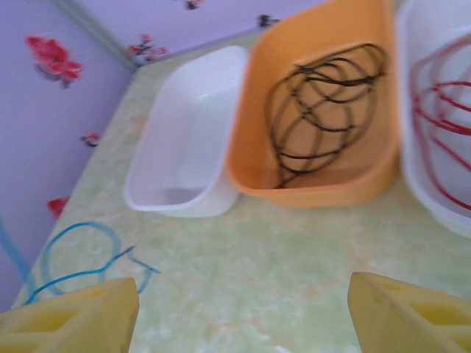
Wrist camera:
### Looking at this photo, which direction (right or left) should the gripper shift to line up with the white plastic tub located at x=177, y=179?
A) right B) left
B

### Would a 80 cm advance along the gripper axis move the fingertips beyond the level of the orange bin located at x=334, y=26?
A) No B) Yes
B

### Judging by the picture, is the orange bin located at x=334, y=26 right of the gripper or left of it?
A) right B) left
A

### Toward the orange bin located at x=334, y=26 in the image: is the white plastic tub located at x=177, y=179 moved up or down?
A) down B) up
B

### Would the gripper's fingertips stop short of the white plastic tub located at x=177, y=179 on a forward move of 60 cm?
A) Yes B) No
B

